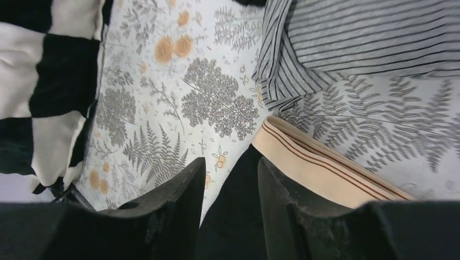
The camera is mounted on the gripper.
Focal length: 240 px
In this gripper-camera view, which is farther from the fingertips: the beige waistband at (330,174) or the black cloth at (230,233)?
The black cloth
What lateral direction should the gripper take to approach the dark striped cloth at (332,39)?
Right
Does pushing the gripper 4 cm ahead make its fingertips overshoot the dark striped cloth at (332,39)? Reply YES or NO.
NO
Determine whether the dark striped cloth at (332,39) is down or up from the beige waistband at (330,174) in the image.
Up
